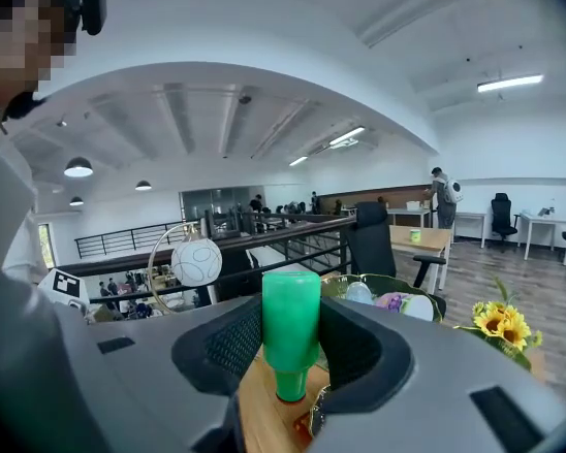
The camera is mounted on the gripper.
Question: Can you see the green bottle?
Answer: Yes.

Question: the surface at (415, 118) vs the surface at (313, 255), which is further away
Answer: surface at (415, 118)

